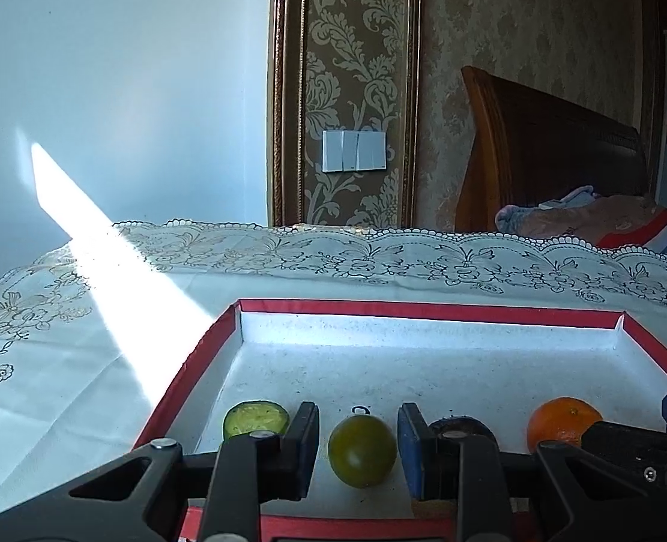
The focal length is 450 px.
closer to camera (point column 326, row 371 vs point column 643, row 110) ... point column 326, row 371
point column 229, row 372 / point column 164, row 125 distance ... 64.4 cm
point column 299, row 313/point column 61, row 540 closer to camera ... point column 61, row 540
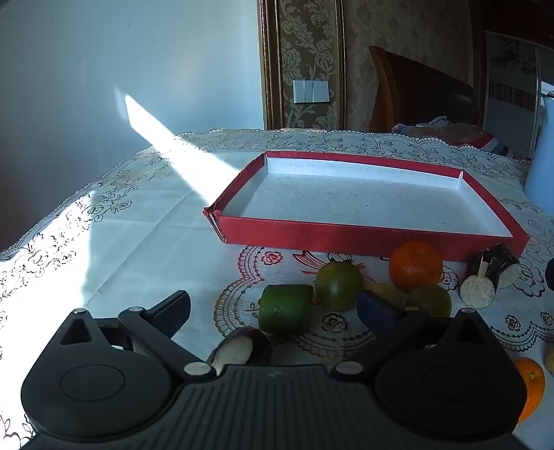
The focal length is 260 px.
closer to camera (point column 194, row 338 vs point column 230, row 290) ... point column 194, row 338
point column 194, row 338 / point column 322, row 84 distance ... 101.3 cm
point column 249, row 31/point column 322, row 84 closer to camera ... point column 249, row 31
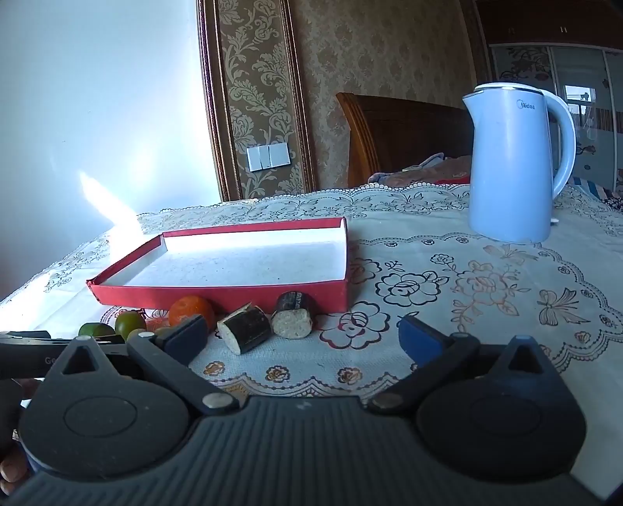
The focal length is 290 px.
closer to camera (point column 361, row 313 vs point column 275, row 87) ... point column 361, row 313
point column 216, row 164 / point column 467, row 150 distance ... 199.1 cm
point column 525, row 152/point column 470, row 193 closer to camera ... point column 525, row 152
